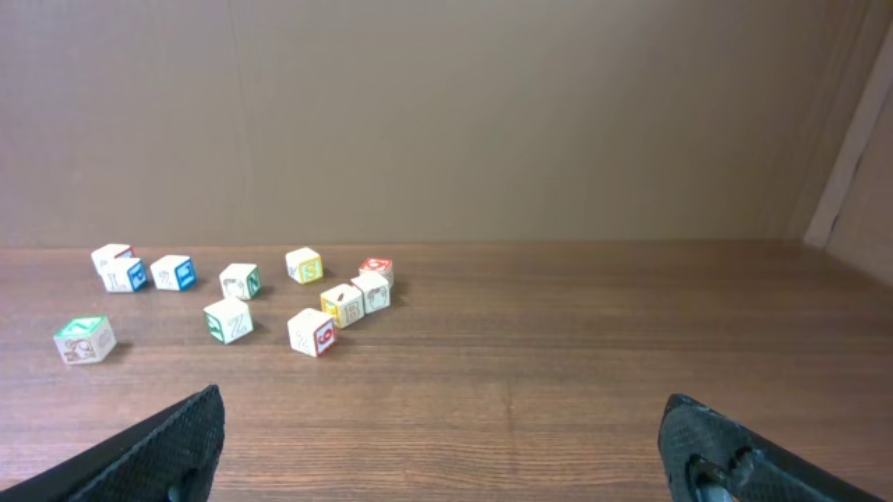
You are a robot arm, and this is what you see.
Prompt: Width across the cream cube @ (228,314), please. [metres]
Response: 0.039 m

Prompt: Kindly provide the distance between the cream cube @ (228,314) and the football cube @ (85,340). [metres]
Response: 0.117 m

